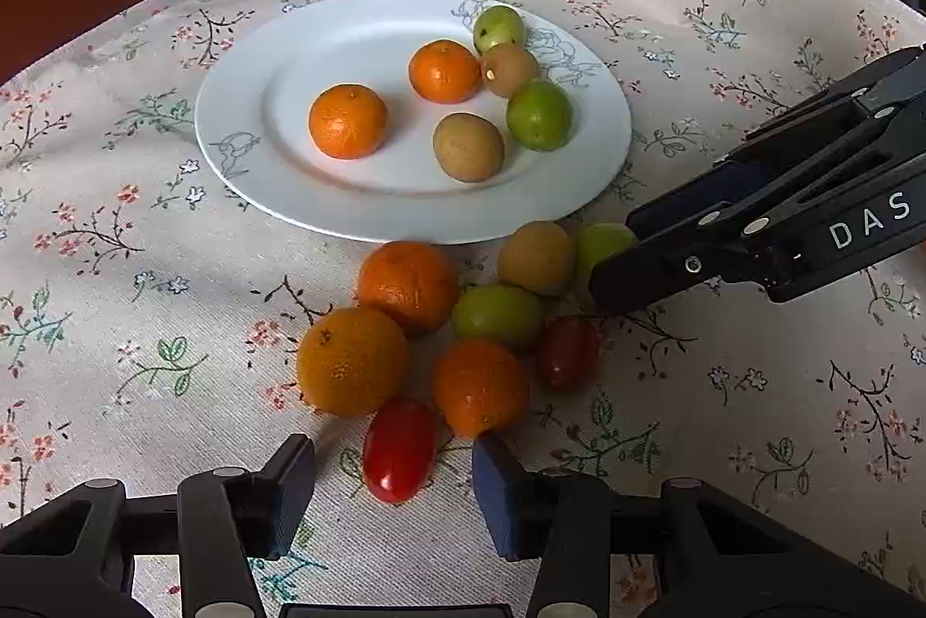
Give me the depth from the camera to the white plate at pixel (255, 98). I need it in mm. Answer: The depth is 262 mm.
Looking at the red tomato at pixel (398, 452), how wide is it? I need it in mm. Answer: Maybe 20 mm.
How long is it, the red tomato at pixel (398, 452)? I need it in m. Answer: It comes to about 0.030 m.
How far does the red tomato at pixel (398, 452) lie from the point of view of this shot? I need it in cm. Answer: 15.7 cm or so.
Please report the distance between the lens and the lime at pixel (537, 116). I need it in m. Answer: Looks like 0.227 m.
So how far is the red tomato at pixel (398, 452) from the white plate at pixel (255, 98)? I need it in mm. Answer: approx 187 mm
